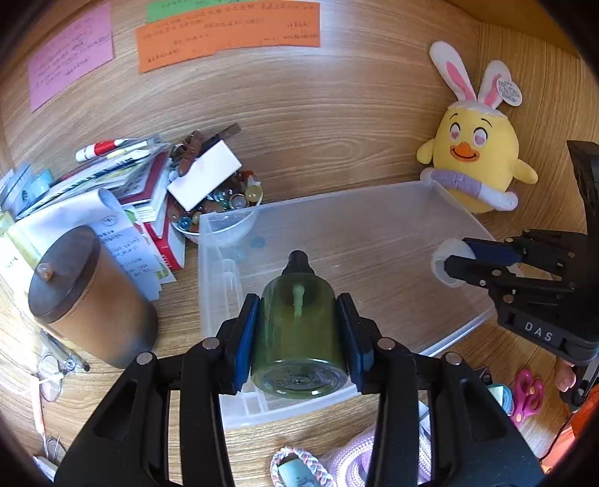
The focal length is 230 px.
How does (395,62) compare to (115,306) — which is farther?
(395,62)

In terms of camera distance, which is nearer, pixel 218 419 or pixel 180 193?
pixel 218 419

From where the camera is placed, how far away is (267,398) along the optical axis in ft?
0.49

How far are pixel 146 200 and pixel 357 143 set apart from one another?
28.7cm

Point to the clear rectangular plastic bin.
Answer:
(209,270)

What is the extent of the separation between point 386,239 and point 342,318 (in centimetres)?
20.0

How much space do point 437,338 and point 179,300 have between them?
10.38 inches

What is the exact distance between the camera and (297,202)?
201 millimetres

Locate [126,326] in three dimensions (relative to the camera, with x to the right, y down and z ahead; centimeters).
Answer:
(-14.1, 6.9, 13.9)

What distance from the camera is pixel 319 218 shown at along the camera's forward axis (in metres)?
0.23

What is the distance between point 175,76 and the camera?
0.18 meters

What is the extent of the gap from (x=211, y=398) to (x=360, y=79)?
34.1cm

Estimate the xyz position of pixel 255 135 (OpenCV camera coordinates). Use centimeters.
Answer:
(-5.5, -13.2, 26.2)

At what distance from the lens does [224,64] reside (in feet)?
0.62

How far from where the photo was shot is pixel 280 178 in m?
0.31

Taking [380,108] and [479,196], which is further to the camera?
[380,108]

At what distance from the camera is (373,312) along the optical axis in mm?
203

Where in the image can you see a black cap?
[298,263]

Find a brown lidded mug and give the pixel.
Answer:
(86, 296)

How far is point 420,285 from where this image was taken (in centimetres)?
22.1
